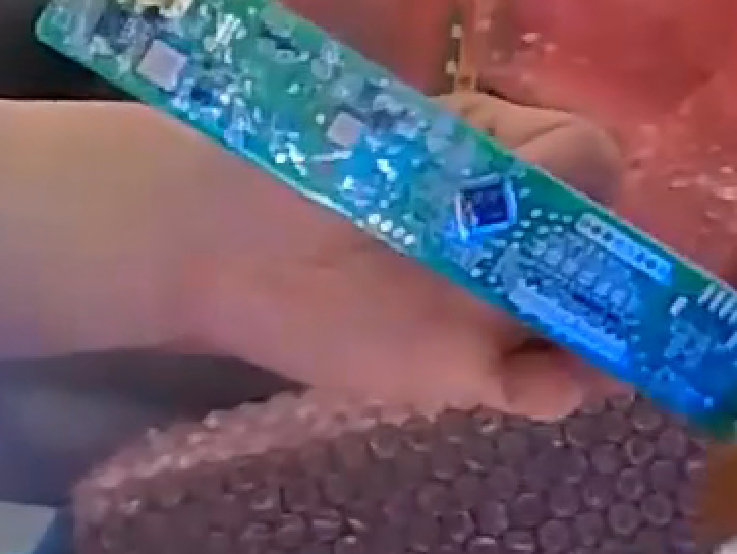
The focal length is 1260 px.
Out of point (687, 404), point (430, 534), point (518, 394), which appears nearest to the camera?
point (687, 404)

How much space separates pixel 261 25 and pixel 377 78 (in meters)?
0.021

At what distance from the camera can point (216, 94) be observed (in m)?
0.209

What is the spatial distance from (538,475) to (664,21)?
331mm

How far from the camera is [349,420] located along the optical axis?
0.413 m

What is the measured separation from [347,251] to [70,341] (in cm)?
7.9

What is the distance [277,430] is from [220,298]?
126 millimetres

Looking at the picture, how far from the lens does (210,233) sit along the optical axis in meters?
0.290

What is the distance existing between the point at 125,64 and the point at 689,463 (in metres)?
0.260

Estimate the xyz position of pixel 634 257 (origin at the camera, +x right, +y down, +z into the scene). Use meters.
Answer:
(0.048, -0.003, 0.227)

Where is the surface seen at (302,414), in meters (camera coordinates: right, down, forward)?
(-0.021, 0.044, 0.417)

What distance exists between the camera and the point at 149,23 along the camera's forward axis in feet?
0.671

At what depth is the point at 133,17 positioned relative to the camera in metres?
0.204

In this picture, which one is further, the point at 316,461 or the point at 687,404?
the point at 316,461

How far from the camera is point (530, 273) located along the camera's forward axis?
8.94 inches

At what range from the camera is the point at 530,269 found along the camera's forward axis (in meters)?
0.226

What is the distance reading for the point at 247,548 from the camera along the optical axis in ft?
1.298

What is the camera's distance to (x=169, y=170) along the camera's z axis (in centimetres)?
29.1

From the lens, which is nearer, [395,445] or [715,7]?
[395,445]

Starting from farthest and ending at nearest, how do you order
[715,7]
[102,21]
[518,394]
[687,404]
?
[715,7] > [518,394] > [687,404] > [102,21]

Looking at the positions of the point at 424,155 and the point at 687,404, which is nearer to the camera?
the point at 424,155

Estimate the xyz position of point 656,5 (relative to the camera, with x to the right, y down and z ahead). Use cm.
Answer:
(15.1, -14.3, 64.8)
